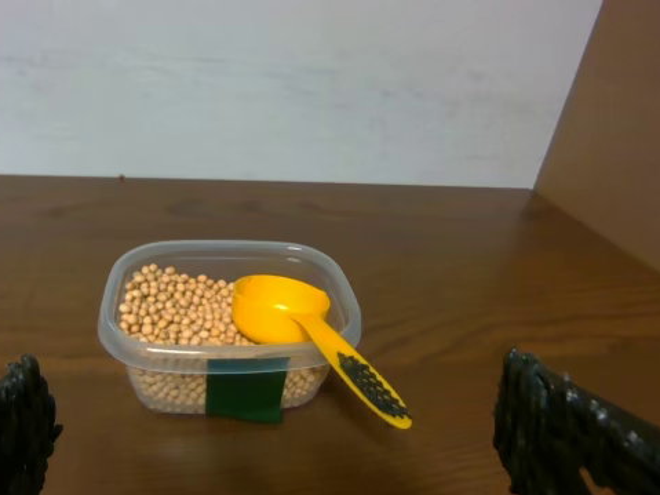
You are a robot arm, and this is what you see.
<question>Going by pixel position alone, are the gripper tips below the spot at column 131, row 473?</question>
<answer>No.</answer>
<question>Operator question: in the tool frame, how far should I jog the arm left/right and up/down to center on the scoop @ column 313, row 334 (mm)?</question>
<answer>27 millimetres to the right, 78 millimetres down.</answer>
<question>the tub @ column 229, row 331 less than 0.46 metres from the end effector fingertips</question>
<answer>Yes.</answer>
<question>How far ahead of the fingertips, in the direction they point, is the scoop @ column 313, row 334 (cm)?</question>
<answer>~13.6 centimetres.</answer>
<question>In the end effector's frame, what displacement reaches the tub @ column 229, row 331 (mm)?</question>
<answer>23 millimetres to the left, 98 millimetres down, 166 millimetres forward.</answer>
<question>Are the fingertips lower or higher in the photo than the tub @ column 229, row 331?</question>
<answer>Lower.</answer>
